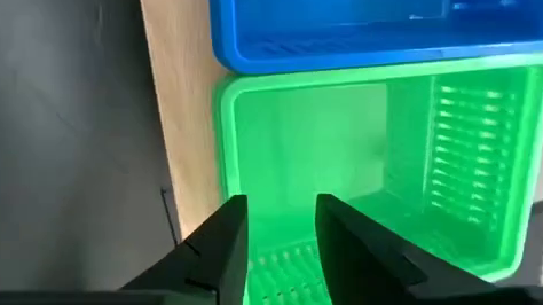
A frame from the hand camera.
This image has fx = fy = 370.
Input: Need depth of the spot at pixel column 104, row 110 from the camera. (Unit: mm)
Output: Roughly 301 mm from the viewpoint.
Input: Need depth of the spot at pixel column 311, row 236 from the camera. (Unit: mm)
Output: Roughly 218 mm from the viewpoint.
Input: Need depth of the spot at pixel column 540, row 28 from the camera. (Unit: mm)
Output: Roughly 172 mm from the viewpoint.
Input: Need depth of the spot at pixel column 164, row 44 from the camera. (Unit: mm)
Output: Roughly 159 mm from the viewpoint.
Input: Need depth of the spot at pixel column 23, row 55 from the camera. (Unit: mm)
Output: Roughly 272 mm from the viewpoint.
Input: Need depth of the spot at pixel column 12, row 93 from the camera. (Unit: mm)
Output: Roughly 275 mm from the viewpoint.
